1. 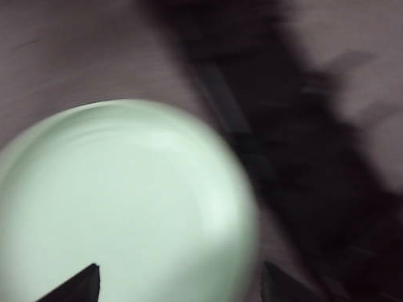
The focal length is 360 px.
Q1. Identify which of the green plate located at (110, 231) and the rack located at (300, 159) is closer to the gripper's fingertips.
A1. green plate

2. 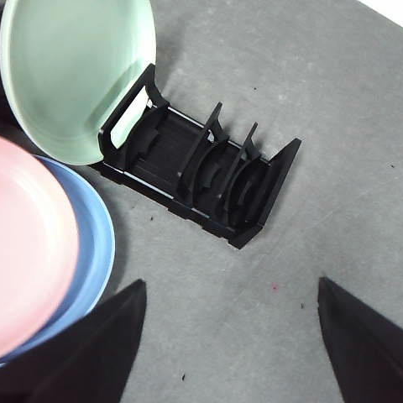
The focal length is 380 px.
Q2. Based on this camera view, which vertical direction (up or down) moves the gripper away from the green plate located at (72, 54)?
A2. down

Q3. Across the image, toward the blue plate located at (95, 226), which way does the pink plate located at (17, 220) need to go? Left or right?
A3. right

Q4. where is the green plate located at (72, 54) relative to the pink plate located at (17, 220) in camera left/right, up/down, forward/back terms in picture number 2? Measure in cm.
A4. right by 5, up by 15 and forward by 0

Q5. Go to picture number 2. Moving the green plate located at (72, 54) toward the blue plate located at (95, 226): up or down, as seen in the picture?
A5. down

